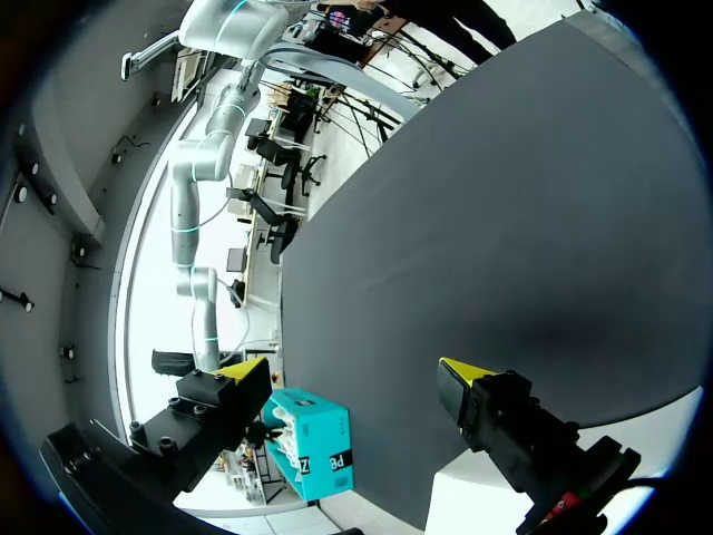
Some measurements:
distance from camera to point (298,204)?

144.3 in

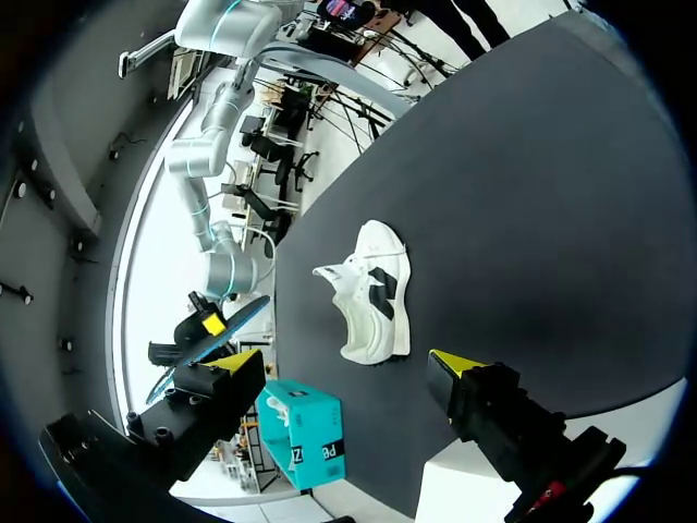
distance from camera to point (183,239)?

111.0 in

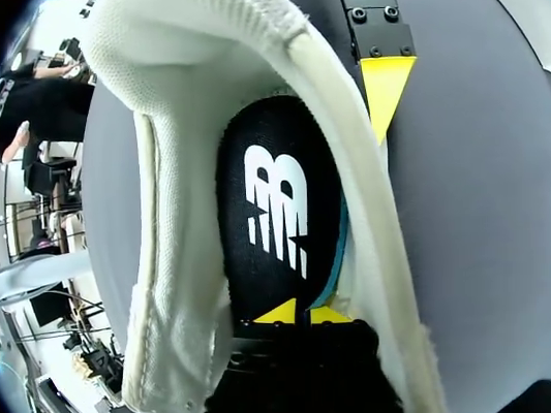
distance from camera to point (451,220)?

3.6 in

